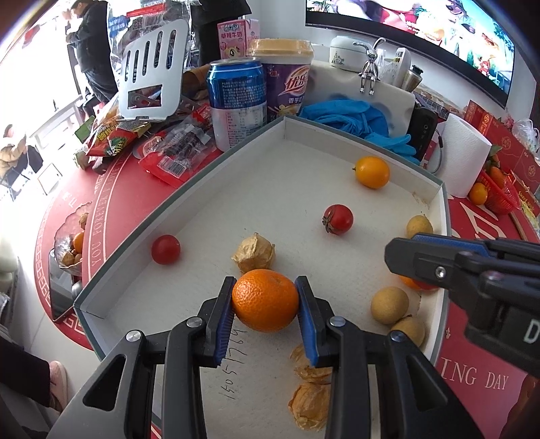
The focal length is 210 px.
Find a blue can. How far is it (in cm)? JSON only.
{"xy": [238, 101], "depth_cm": 17.8}
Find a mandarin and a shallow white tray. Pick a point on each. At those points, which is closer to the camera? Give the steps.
Mandarin: at (266, 301), depth ≈ 9.0 cm
Shallow white tray: at (338, 130), depth ≈ 20.4 cm
Depths: 9.0 < 20.4
Closer: mandarin
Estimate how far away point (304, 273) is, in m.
0.14
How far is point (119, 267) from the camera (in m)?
0.12
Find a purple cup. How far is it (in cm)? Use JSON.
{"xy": [287, 81], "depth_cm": 19.1}
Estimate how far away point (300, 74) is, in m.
0.19
